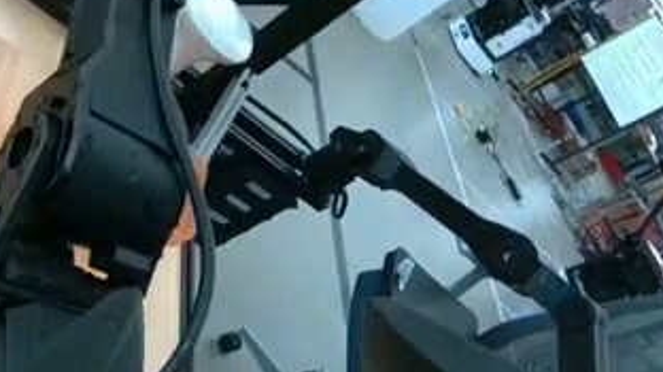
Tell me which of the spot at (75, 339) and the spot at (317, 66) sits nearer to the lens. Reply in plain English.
In the comparison between the spot at (75, 339) and the spot at (317, 66), the closer to the camera is the spot at (75, 339).
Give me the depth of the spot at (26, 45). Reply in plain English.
The spot at (26, 45) sits 26.0 in from the camera.
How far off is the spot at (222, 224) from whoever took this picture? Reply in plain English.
The z-distance from the camera to the spot at (222, 224) is 39.4 in.
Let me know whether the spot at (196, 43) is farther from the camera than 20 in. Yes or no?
Yes
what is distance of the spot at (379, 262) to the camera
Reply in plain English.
The camera sees the spot at (379, 262) at a depth of 125.0 in.
